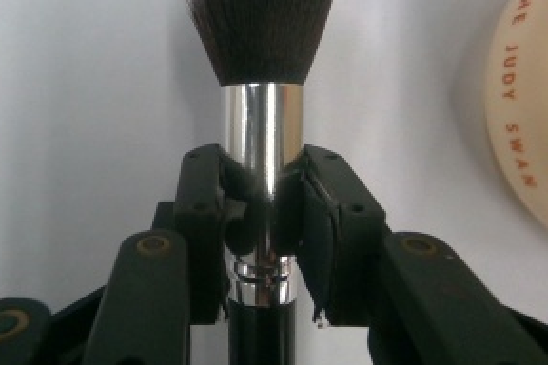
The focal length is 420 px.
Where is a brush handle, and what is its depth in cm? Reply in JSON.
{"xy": [259, 326], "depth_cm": 9.0}
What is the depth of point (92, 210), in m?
0.128
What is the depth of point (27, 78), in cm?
12.8
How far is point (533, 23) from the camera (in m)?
0.101
